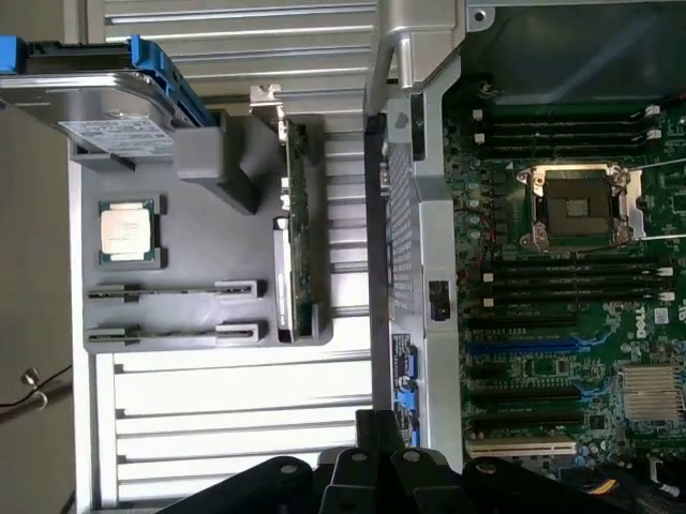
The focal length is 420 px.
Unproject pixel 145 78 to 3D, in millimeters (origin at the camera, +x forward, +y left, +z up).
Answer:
(235, 111, 103)

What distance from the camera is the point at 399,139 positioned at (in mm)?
226

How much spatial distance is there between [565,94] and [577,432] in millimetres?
285

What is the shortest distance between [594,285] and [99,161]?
16.79 inches

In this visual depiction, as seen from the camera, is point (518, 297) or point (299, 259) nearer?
point (299, 259)

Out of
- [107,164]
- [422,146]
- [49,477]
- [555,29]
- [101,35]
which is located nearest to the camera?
[422,146]

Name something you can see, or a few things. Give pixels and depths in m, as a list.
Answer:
- hard drive [95, 96]: 0.245 m
- grey parts tray [193, 258]: 0.371 m
- loose CPU [129, 230]: 0.358 m

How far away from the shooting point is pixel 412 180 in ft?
0.744

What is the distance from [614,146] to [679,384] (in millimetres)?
211

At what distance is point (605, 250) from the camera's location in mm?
360

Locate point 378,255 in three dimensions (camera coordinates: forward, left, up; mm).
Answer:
(364, -32, 6)

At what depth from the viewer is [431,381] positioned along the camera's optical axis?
0.670 feet

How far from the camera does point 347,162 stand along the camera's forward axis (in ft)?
1.259

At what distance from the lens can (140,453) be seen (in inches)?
14.63

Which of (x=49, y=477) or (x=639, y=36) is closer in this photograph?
(x=639, y=36)

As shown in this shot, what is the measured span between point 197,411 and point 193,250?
0.144 m

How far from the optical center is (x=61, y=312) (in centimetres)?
119.4

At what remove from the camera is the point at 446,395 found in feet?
0.669
